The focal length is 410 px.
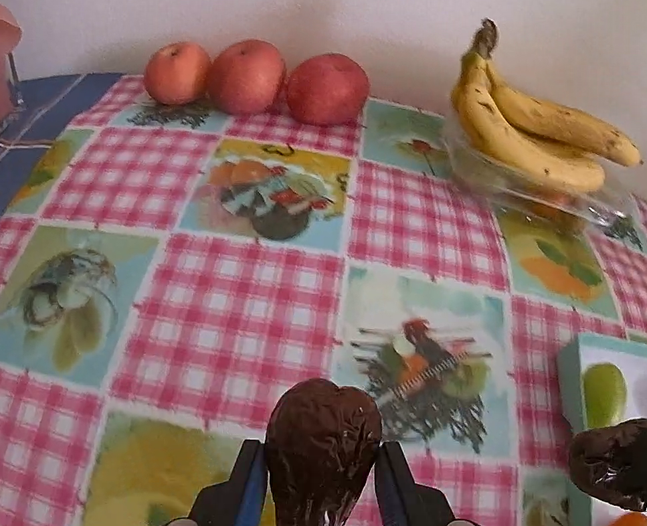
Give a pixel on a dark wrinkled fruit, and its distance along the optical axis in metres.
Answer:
(324, 462), 0.098 metres

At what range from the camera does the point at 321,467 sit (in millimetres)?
98

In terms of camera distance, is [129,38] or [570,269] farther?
[129,38]

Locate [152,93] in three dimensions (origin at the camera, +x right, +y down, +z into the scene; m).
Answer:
(-0.169, -0.180, 0.370)

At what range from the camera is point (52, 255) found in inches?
9.97

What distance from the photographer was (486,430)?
21.7 cm

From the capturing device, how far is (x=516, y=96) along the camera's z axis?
31.2 centimetres

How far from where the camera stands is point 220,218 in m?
0.29

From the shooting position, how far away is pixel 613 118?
1.271ft

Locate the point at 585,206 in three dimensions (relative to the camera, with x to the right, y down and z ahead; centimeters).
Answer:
(22.2, -5.9, 30.0)

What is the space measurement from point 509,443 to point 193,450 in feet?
0.61

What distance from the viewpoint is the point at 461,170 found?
32.3 cm

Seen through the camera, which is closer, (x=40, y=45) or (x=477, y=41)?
(x=477, y=41)

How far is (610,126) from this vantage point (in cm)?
31.3

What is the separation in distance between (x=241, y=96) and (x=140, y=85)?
0.16 metres

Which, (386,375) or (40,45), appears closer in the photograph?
(386,375)

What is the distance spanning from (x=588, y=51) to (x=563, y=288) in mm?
284

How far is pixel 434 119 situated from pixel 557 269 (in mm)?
218

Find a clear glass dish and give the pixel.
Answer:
(544, 194)
